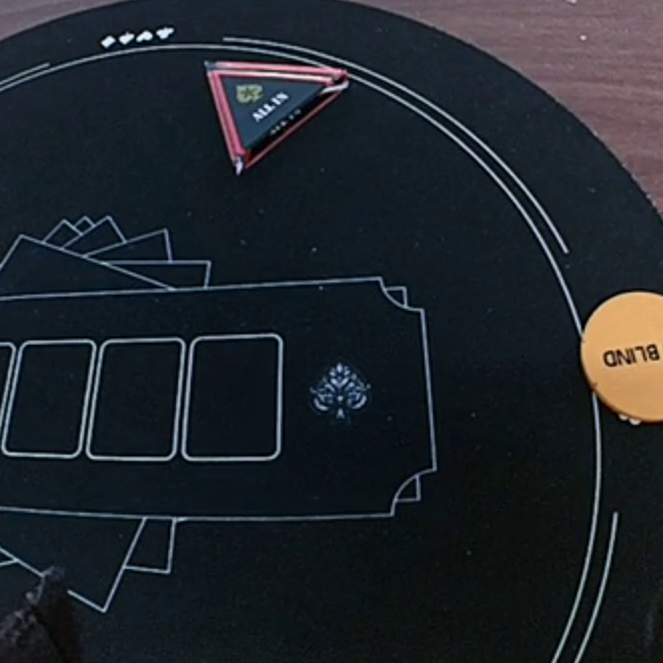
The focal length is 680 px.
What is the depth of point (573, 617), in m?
0.177
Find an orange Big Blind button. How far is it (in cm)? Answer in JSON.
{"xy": [645, 347], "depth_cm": 22.0}
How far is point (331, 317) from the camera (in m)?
0.239
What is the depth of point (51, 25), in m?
0.355
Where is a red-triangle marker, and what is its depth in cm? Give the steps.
Pixel: (263, 101)
Opposite edges: (219, 119), (348, 82)
Size in the image = √((348 - 219)² + (119 - 82)²) = 134 px
Physical size ≈ 6.1 cm
Distance = focal length · physical size / size in the image = 680 · 6.1 / 134 = 31.0 cm
